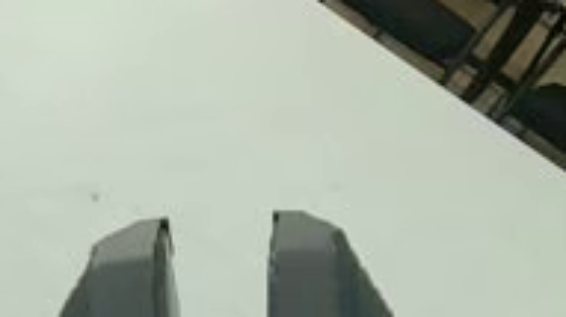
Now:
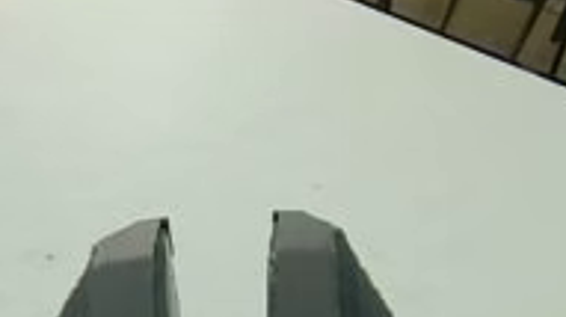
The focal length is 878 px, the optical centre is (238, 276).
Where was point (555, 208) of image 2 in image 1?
[539, 257]
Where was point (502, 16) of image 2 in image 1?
hidden
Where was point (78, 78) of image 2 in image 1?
[105, 27]
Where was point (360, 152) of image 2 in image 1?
[369, 165]
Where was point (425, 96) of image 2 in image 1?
[419, 126]
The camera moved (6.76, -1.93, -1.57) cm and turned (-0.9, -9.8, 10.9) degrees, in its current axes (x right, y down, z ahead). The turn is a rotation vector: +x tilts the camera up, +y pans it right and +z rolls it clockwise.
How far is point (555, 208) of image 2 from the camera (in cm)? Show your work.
Match in image 1: (539, 257)
Lens distortion: small
Without the rotation = (539, 257) rotated by (0.9, 9.8, -10.9) degrees = (707, 165)
Shift in x = 707 - 555 = 152 px
Pixels from centre = 707 - 238 = 469 px
Depth = (focal length * move right - pixels from centre * move ahead) / shift = (878 * 6.76 - 469 * (-1.57)) / 152 = (5935.28 - (-736.33)) / 152 = 6671.61 / 152 = 43.9 cm
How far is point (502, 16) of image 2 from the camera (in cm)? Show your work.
Match in image 1: hidden, so can't triangulate
Depth by eye: about 241.5 cm
